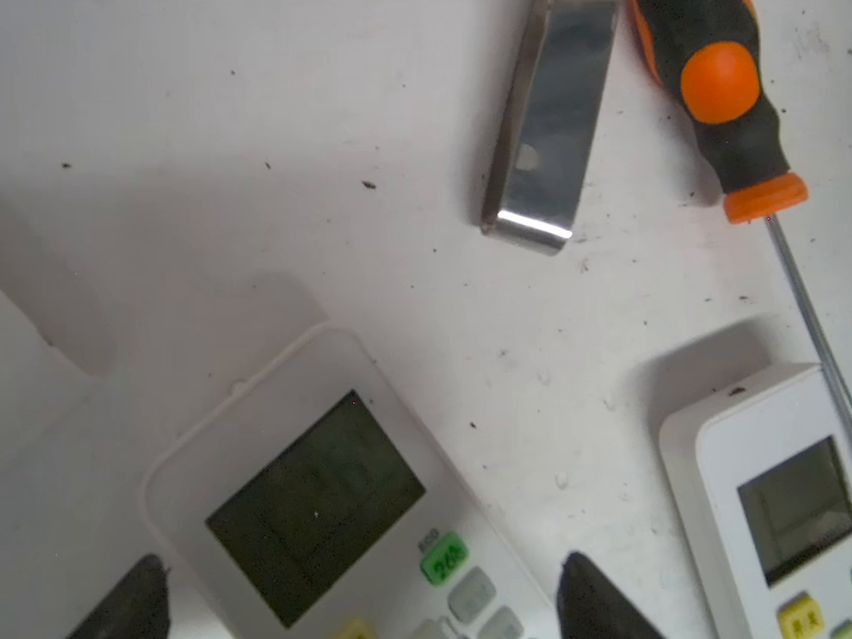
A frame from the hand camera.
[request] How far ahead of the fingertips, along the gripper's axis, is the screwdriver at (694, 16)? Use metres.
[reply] That'd be 0.090 metres.
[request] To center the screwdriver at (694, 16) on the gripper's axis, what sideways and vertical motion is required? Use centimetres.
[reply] Shift 9.1 centimetres to the right and 8.4 centimetres up.
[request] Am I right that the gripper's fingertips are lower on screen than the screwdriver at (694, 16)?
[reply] Yes.
